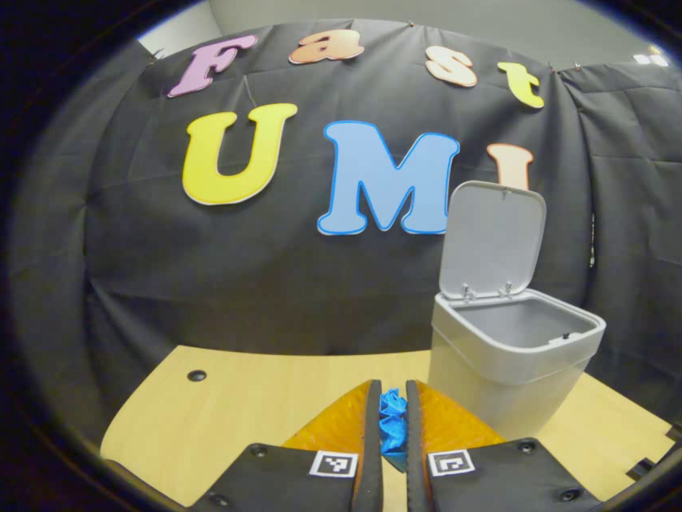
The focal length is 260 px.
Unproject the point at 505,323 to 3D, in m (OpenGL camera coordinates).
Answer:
(0.330, -0.155, -0.428)

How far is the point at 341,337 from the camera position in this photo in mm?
743

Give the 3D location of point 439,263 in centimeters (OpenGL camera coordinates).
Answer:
(29.5, -2.5, -73.3)

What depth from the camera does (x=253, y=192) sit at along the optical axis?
0.670 m

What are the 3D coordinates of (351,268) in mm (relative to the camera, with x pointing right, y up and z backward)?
(30, -39, -716)

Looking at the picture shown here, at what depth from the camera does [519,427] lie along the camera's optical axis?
9.29 inches

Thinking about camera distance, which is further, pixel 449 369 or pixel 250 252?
pixel 250 252

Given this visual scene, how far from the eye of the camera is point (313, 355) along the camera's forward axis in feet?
2.450

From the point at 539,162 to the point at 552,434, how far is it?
104.8 cm

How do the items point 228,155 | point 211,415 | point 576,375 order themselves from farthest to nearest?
point 228,155 > point 211,415 > point 576,375

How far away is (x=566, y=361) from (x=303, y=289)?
64.0cm

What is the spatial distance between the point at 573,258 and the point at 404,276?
78.9 centimetres

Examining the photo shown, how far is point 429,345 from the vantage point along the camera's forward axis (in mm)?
764

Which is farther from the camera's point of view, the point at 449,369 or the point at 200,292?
the point at 200,292

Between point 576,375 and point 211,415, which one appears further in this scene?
point 211,415

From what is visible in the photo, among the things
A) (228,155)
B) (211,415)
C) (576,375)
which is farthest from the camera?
(228,155)

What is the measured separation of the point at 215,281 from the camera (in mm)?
692

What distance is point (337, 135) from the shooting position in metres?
0.663

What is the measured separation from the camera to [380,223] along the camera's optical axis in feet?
2.317

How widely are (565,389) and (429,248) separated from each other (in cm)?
56.7

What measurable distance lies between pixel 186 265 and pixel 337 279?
46.4 cm

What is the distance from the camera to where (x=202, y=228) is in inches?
26.39

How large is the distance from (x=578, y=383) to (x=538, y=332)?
13.03 inches
